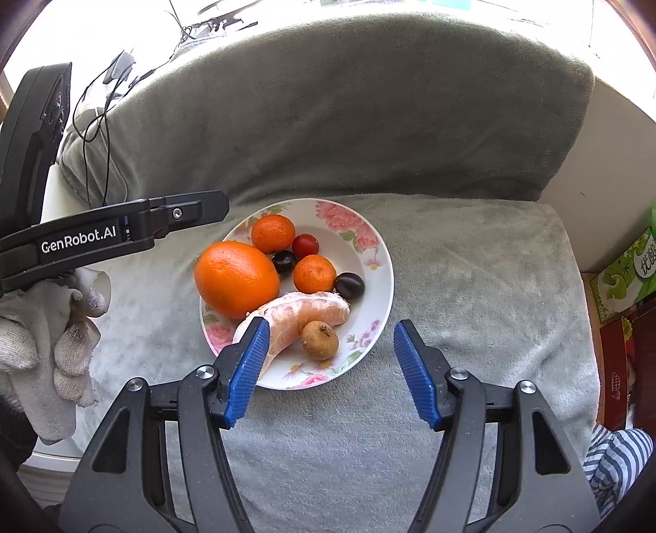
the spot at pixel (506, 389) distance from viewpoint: 0.064 m
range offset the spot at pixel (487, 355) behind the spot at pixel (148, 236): 0.094 m
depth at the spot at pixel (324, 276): 0.204 m
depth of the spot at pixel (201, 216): 0.126 m
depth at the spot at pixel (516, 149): 0.191 m
